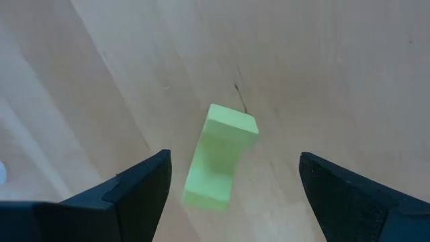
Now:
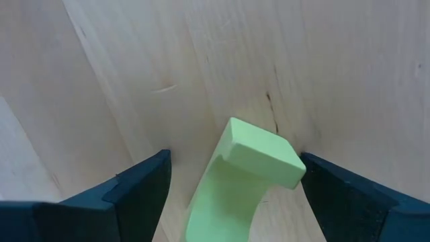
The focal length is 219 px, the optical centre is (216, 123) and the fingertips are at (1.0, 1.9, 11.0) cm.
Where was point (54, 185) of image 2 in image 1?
[92, 165]
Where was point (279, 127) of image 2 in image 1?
[246, 107]
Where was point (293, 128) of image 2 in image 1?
[256, 107]
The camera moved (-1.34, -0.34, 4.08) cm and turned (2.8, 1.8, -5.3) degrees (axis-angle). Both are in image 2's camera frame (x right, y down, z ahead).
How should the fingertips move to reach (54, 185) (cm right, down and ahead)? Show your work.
In image 1: (92, 165)
Lens distortion: small
Without the rotation = (92, 165) rotated by (-2.8, -1.8, 5.3) degrees = (78, 165)
Disparity in x = 78 - 54 = 24 px
Pixels from centre = 78 - 216 = -138 px
Depth = (focal length * move right - pixels from centre * move ahead) / disparity = (219 * (-1.34) - (-138) * 4.08) / 24 = (-293.46 - (-563.04)) / 24 = 269.58 / 24 = 11.2 cm
Right of the camera ≈ -8.4 cm
Down from the camera ≈ 3.3 cm
From the fingertips = (right, down, depth) - fingertips = (-8.4, 3.3, 11.2) - (1.0, 1.9, 11.0) = (-9.4, 1.4, 0.2) cm
Between the fingers? no
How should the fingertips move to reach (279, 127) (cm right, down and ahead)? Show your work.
In image 1: (246, 107)
Lens distortion: small
Without the rotation = (246, 107) rotated by (-2.8, -1.8, 5.3) degrees = (240, 120)
Disparity in x = 240 - 279 = -39 px
Pixels from centre = 240 - 216 = 24 px
Depth = (focal length * move right - pixels from centre * move ahead) / disparity = (219 * (-1.34) - 24 * 4.08) / (-39) = (-293.46 - 97.92) / (-39) = -391.38 / (-39) = 10.0 cm
Right of the camera = (x - centre x) * depth / focal length = (279 - 216) * 10.0 / 219 = 2.9 cm
Down from the camera = (y - centre y) * depth / focal length = (127 - 123) * 10.0 / 219 = 0.2 cm
From the fingertips = (right, down, depth) - fingertips = (2.9, 0.2, 10.0) - (1.0, 1.9, 11.0) = (1.9, -1.7, -1.0) cm
Between the fingers? no
